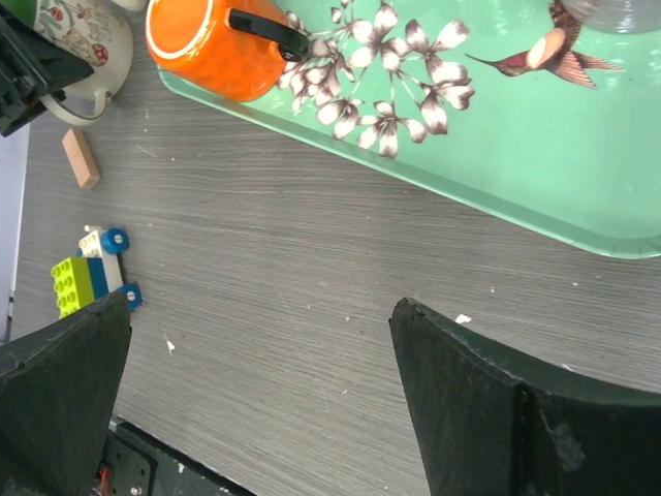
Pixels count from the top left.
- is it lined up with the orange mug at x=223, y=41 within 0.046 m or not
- yes
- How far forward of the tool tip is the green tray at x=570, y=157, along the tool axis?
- In the pointing direction, the distance still to close between the jaws and the green tray at x=570, y=157 is 0.128 m.
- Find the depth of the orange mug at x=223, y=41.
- The orange mug at x=223, y=41 appears at a camera distance of 0.318 m.
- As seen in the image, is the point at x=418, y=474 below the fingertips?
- Yes.
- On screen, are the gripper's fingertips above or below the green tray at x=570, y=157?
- The gripper's fingertips appear below the green tray at x=570, y=157 in the photo.
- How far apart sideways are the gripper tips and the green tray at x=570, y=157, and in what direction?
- The sideways correction needed to align the end effector with the green tray at x=570, y=157 is 0.181 m right.
